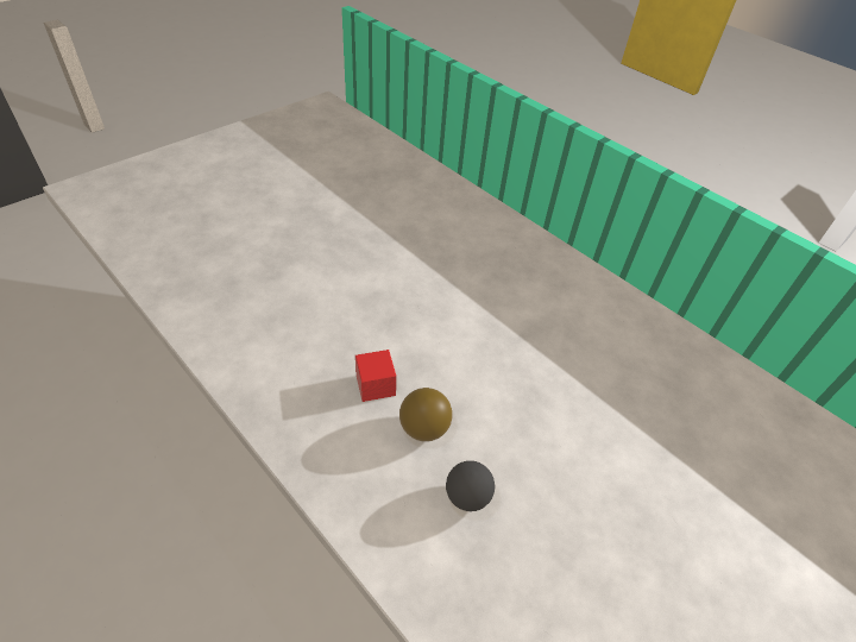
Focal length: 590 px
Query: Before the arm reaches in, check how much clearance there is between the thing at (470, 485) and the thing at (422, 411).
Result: 0.04 meters
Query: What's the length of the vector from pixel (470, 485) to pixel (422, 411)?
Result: 0.10 meters
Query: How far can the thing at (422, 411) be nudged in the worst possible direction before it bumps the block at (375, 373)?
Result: 0.03 meters
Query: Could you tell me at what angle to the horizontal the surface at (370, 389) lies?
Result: 90 degrees
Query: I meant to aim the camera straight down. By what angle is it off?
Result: 43 degrees
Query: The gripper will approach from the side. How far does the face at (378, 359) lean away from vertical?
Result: 90 degrees
